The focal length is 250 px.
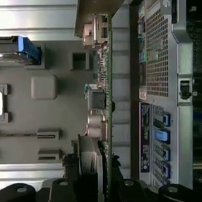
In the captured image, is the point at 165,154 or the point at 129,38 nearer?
the point at 165,154

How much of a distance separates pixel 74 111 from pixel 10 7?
209mm

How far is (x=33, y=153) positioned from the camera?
0.420 metres

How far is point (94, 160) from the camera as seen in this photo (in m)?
0.130

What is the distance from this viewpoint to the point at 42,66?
1.226ft

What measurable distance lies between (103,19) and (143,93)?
27.6 cm

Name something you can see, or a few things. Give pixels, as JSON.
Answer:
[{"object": "gpu", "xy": [107, 64]}]

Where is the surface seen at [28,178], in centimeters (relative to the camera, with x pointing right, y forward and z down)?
(-12.7, 43.0, 13.7)

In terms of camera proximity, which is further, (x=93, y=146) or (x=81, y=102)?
(x=81, y=102)

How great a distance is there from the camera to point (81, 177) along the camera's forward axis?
4.90 inches

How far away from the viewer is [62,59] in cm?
41.6

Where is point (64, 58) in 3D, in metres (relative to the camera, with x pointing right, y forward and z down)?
(-0.063, 0.417, -0.072)

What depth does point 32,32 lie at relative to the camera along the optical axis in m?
0.413

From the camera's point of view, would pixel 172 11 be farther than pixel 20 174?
No

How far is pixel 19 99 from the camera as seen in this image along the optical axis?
1.353ft

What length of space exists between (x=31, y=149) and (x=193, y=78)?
0.297 m

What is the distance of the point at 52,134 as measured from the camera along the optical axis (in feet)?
1.308

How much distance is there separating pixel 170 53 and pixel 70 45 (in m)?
0.190
